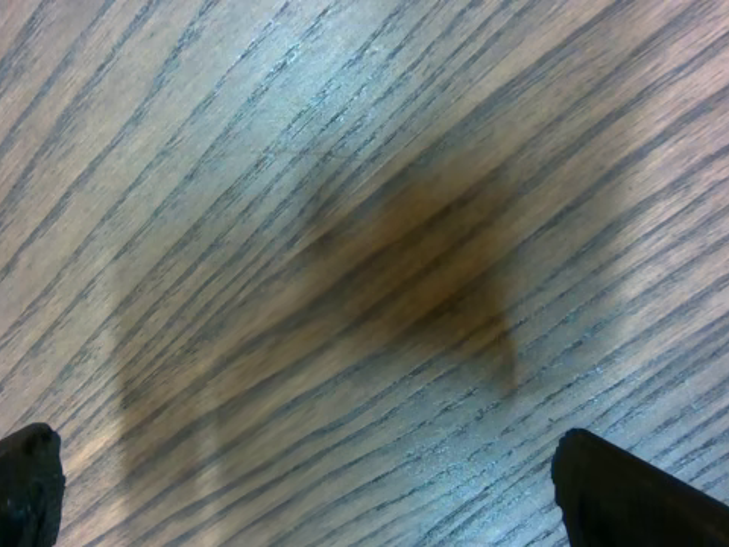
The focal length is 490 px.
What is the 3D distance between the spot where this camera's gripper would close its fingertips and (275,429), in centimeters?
2.9

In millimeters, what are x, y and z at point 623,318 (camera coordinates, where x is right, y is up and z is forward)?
(55, -10, 111)

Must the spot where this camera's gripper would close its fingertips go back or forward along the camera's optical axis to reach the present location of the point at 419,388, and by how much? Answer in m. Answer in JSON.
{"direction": "forward", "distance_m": 0.022}

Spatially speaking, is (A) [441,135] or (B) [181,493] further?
(B) [181,493]

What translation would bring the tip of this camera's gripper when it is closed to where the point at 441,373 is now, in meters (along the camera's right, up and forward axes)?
(0.026, 0.012, 0.021)

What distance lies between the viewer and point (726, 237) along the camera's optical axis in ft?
0.352

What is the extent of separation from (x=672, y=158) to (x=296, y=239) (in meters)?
0.079

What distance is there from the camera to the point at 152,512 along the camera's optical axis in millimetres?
126

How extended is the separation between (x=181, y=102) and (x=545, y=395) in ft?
0.344

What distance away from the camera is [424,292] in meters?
0.112

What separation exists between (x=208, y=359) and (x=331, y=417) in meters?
0.033

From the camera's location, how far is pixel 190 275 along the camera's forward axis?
4.43 inches

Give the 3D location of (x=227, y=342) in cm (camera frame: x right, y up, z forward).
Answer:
(-3.3, -1.7, 11.6)

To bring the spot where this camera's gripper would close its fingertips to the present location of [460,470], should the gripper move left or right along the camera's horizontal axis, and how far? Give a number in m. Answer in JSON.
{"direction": "right", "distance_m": 0.032}

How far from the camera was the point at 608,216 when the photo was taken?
10.7cm

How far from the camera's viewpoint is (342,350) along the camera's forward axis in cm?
11.5

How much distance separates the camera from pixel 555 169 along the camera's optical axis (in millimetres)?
105

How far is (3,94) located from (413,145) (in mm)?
94

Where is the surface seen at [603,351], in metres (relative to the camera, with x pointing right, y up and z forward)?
(0.052, -0.017, 0.113)

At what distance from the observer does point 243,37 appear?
10.2cm

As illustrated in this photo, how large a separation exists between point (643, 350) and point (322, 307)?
7.1 cm

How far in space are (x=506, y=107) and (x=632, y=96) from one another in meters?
0.024

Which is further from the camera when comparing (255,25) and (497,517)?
(497,517)

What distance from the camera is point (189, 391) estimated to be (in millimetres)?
119
